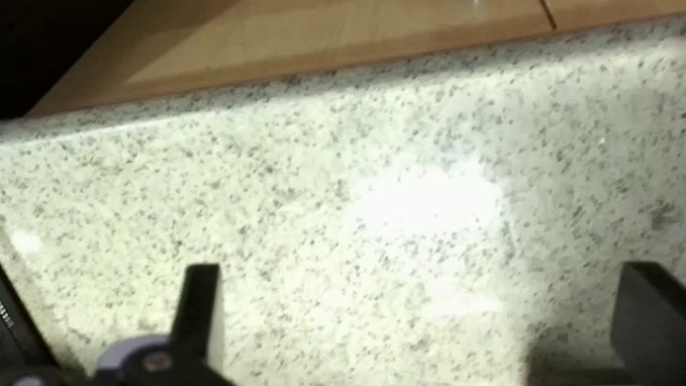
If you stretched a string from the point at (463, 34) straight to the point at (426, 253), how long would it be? Around 161 millimetres, point to point.
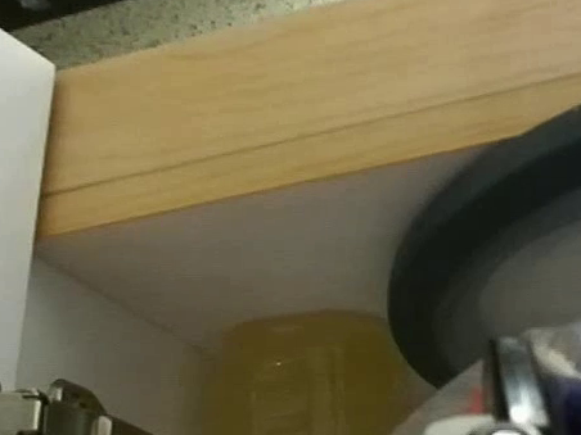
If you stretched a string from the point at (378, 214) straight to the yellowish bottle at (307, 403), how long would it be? Around 96 millimetres, point to point.
